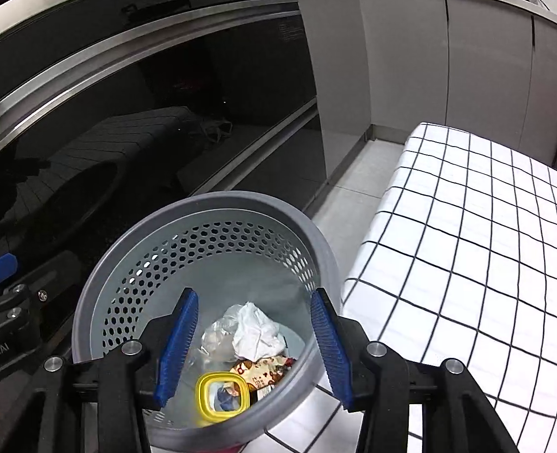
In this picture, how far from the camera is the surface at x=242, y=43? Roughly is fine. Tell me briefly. 43 centimetres.
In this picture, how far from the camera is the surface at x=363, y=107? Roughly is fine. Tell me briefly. 103 centimetres.
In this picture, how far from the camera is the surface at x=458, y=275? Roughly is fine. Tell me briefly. 21 centimetres.
